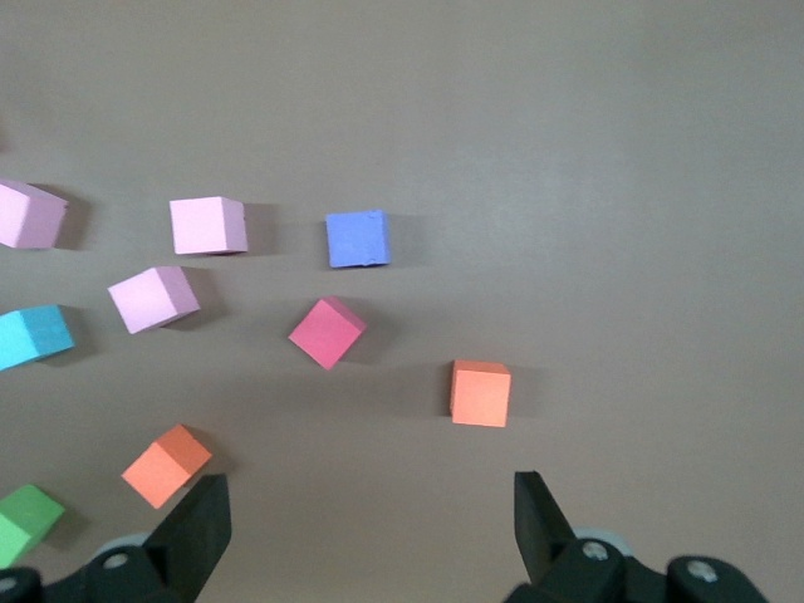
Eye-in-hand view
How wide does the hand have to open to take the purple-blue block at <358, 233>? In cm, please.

around 6.6 centimeters

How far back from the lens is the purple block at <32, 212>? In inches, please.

around 22.0 inches

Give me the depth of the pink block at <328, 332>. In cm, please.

around 54.5 centimeters

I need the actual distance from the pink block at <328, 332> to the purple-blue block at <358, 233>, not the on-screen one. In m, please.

around 0.115 meters

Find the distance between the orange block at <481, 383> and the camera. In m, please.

around 0.544 meters

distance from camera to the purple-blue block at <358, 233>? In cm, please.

around 53.4 centimeters

